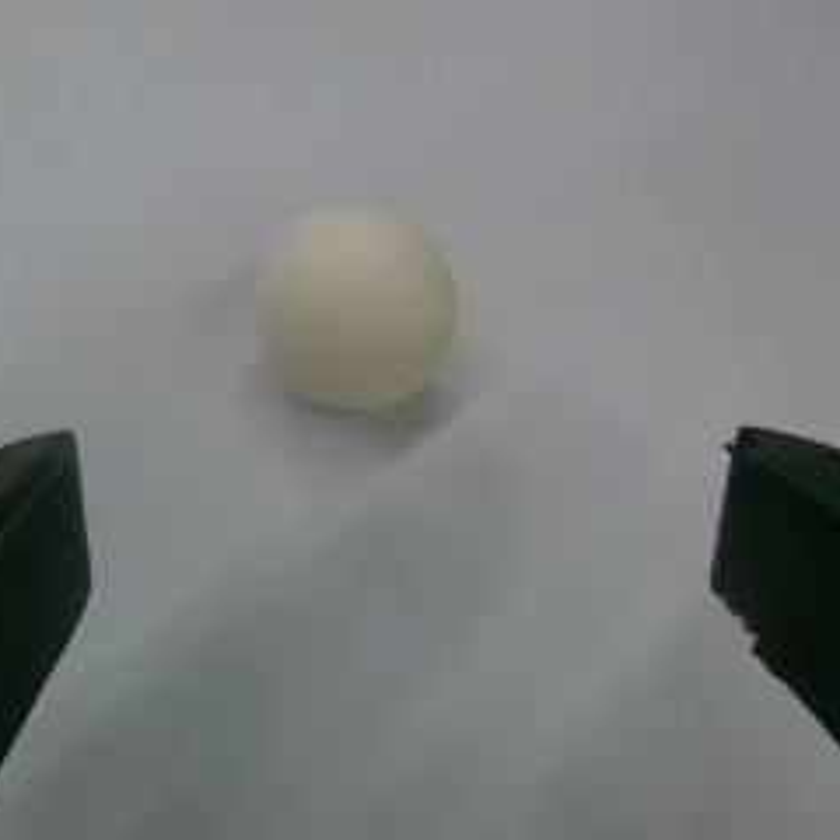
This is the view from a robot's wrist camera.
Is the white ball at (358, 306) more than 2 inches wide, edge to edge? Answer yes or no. no
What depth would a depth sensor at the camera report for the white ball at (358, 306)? around 5.3 inches
